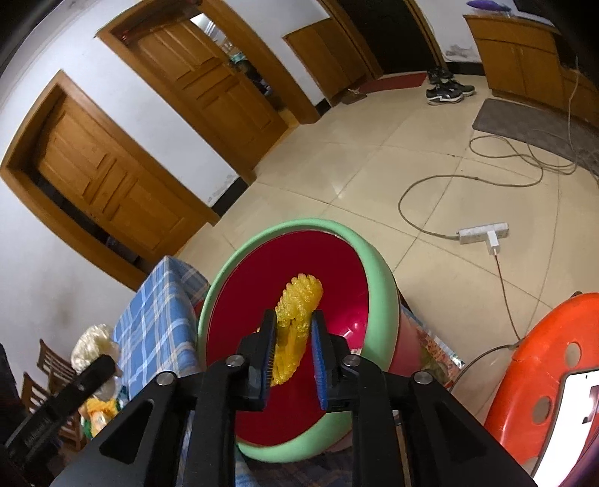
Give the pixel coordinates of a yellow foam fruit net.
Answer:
(297, 318)

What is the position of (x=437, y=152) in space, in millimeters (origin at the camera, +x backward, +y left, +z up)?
(-874, -686, 497)

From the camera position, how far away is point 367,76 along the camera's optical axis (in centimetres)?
191.2

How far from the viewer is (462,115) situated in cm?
88.7

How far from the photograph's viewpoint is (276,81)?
170.8cm

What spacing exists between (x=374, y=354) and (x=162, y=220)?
215.5 cm

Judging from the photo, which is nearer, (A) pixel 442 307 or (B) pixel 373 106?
(A) pixel 442 307

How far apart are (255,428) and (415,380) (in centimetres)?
18.7

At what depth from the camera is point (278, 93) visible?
1904mm

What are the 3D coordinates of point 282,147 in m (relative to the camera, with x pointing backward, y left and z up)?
(-1.971, 0.109, 1.008)

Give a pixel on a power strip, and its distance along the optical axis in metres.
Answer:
[483, 234], 0.544 metres

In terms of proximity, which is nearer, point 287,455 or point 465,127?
point 287,455

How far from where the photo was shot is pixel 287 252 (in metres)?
0.285

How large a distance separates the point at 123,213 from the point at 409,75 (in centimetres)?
302.7

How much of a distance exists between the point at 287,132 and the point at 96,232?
2302 mm

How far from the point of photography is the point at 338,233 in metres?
0.201

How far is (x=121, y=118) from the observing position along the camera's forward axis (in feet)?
3.559

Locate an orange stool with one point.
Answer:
(543,375)

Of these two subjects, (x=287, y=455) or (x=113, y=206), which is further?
(x=113, y=206)

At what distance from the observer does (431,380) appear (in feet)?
0.211
